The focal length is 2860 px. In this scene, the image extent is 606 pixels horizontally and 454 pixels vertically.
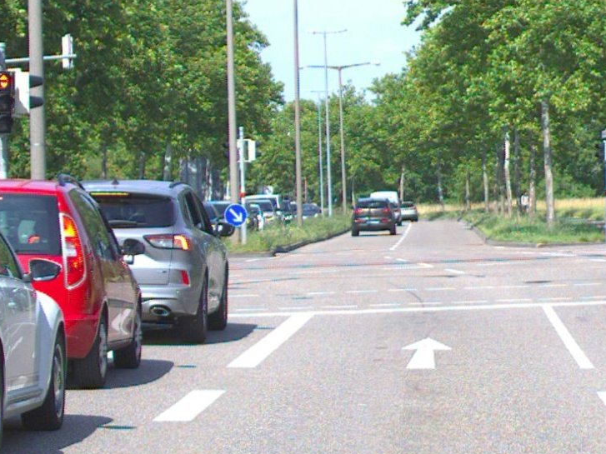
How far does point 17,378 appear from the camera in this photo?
1604 cm

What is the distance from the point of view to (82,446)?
56.4 ft

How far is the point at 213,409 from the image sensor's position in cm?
1990

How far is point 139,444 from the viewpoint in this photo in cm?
1712

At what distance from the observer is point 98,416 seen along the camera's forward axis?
62.7 ft

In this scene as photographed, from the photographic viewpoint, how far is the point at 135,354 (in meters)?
26.2

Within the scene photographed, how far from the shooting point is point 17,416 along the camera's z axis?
15.9 metres
